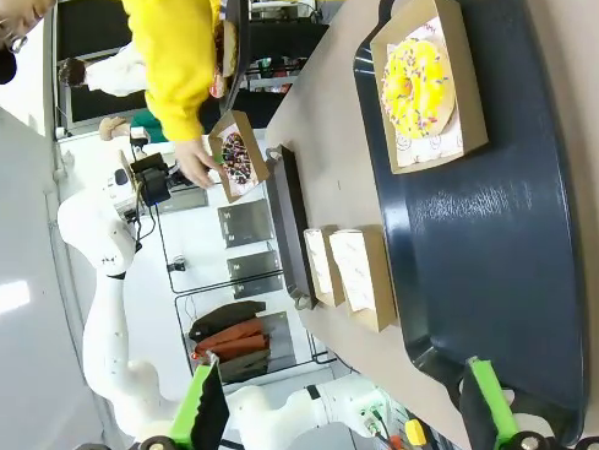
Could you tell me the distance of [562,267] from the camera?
0.908ft

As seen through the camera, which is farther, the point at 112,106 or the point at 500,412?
the point at 112,106

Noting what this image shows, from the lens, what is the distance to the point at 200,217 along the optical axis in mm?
4418

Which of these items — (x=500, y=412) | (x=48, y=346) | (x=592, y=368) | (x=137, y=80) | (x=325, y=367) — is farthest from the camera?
(x=325, y=367)

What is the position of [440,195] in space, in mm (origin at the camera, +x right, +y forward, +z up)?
(139, 424, 30)

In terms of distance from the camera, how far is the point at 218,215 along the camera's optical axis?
446.6cm

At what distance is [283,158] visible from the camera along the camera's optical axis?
38.50 inches

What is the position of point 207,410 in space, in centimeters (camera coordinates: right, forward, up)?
(-2.6, 11.5, -5.1)

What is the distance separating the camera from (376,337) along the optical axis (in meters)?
0.688

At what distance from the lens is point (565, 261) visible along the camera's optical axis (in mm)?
273

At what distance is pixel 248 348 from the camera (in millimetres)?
4458

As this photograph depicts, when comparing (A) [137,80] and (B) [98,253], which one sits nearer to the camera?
(B) [98,253]

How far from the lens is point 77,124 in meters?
4.115

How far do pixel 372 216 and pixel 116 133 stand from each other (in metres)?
2.814

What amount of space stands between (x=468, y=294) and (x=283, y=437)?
0.828 m

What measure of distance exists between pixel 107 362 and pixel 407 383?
2.031 feet

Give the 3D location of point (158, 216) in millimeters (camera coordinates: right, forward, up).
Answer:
(-1389, 4238, 93)

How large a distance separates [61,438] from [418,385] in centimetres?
342.8

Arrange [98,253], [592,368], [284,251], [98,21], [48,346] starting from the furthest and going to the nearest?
[98,21] → [48,346] → [284,251] → [98,253] → [592,368]

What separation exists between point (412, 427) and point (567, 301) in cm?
73.9

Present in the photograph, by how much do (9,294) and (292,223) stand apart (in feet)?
8.778

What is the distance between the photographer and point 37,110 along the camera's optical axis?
11.888 feet
